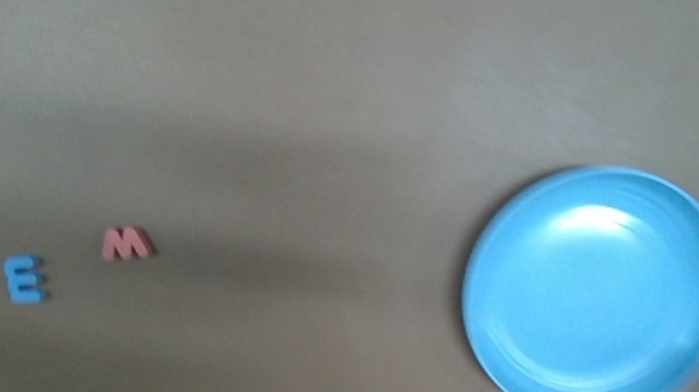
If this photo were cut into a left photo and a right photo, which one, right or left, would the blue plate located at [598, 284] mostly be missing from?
left

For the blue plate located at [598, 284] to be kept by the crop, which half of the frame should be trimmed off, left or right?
left

